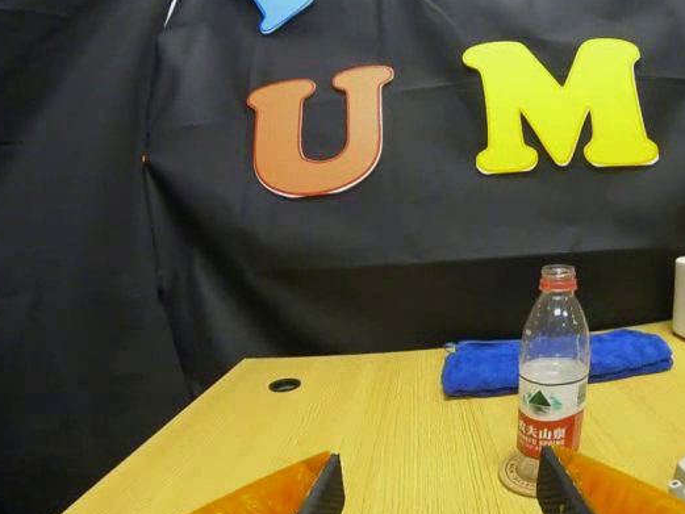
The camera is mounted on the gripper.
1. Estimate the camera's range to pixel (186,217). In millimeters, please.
The camera is 842 mm from pixel (186,217).
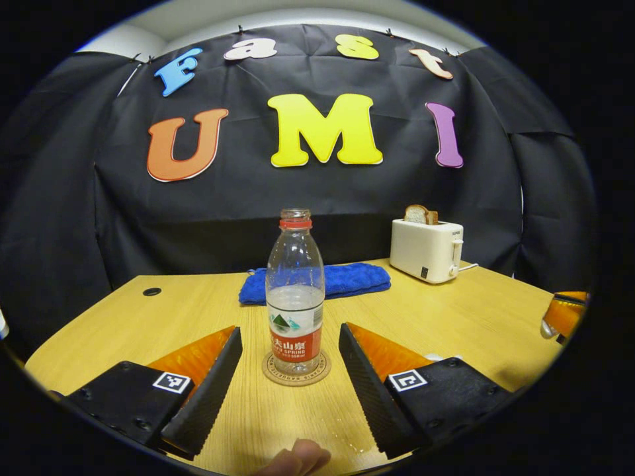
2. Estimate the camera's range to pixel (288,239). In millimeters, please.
The camera is 186 mm from pixel (288,239).
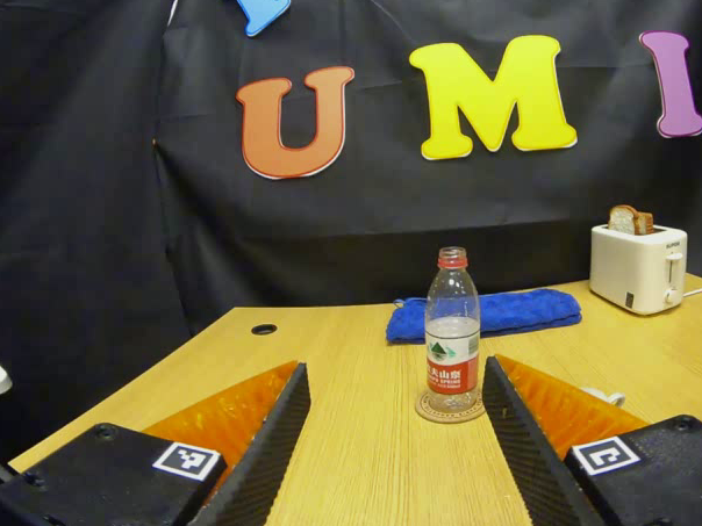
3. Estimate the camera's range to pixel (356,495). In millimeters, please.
The camera is 272 mm from pixel (356,495).
